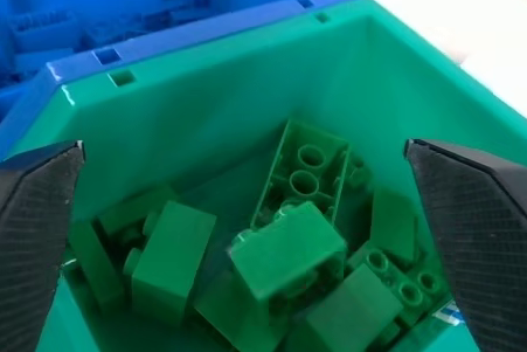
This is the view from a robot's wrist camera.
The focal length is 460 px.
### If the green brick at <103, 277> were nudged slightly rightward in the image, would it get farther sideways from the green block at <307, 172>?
No

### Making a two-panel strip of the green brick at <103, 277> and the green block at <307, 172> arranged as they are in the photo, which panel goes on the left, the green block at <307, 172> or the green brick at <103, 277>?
The green brick

